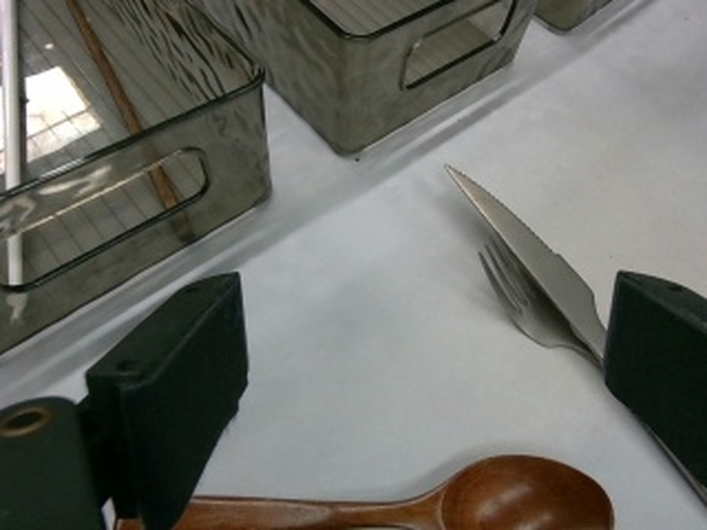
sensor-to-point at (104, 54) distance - 0.289 m.
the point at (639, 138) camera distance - 0.292 m.
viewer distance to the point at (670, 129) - 0.297 m.
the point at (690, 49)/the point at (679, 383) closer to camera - The point at (679, 383).
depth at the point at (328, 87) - 0.236 m.
